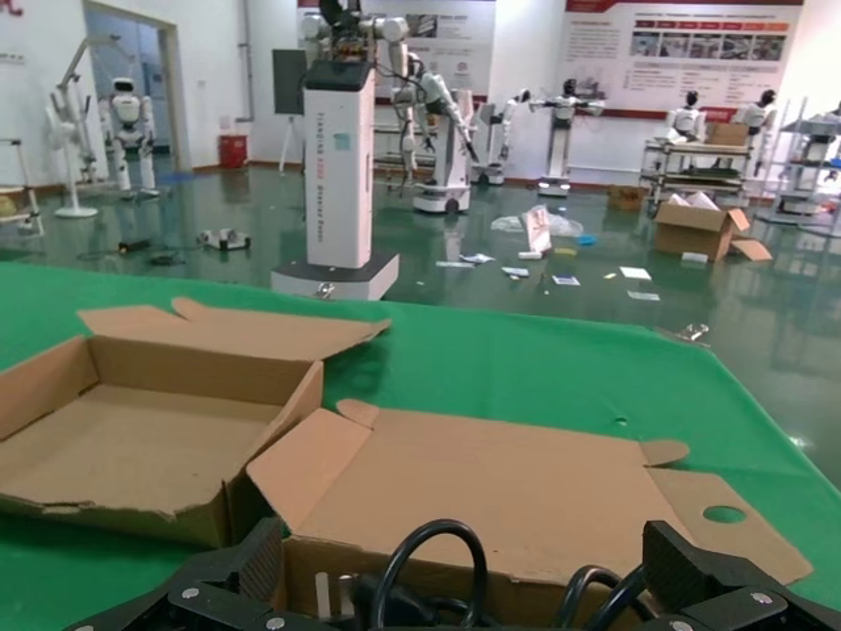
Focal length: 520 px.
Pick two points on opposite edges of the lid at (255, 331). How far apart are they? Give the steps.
True size ≈ 30.1 cm
Edges: (80, 312), (359, 343)
Size in pixels = √((359 - 80)² + (343 - 312)²) = 281 px
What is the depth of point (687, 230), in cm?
432.5
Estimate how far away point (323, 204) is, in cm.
255.7
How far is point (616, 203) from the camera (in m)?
6.32
